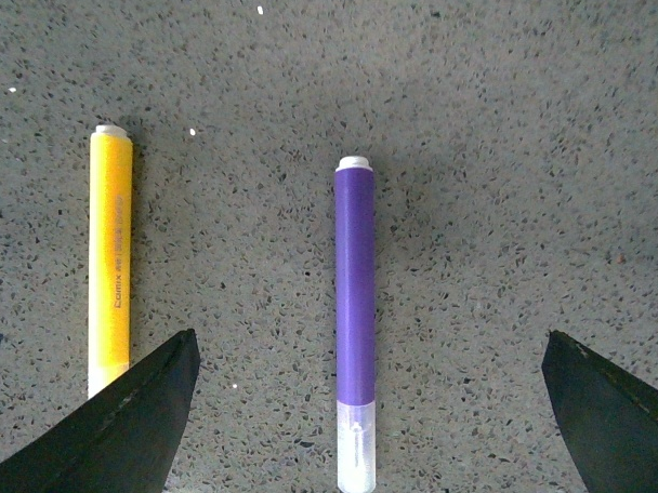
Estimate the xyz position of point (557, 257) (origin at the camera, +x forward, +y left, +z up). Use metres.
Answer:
(0.180, -0.096, -0.005)

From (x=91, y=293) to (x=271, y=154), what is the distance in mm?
92

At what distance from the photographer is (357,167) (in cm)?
17.1

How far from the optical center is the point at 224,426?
17.6 cm

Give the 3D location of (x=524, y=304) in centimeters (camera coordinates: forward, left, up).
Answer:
(17.9, -8.1, -2.4)

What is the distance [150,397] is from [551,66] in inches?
7.82

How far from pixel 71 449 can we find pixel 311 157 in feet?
0.471

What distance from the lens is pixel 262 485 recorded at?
0.174 metres

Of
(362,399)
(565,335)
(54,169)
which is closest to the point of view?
(565,335)

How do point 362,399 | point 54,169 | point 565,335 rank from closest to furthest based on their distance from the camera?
point 565,335 < point 362,399 < point 54,169

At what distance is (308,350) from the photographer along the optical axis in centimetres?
17.9

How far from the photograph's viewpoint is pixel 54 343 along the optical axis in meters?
0.179

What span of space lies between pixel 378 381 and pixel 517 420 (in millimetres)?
59

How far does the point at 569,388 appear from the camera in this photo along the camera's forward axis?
0.295 ft

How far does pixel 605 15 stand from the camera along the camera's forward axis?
7.40 inches

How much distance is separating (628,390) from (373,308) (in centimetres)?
10.4

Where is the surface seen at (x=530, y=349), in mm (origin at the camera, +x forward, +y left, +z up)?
(177, -83, -43)

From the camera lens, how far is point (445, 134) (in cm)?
18.5

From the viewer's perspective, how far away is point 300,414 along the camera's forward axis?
6.93 inches

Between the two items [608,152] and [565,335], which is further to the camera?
[608,152]

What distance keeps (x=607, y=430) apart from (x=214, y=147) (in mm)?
166

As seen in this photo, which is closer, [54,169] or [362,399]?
[362,399]
